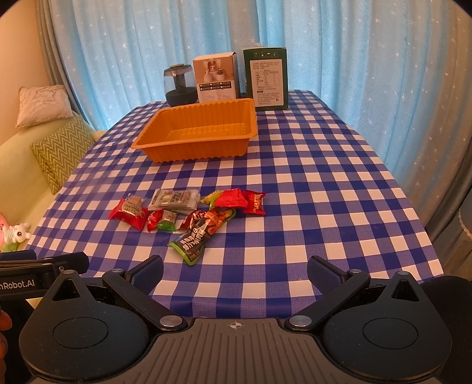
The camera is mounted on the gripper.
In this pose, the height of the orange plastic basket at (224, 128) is 0.06 m.
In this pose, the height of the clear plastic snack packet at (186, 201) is 0.02 m.
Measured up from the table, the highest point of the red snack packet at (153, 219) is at 0.02 m.
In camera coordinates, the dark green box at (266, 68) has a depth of 0.56 m.
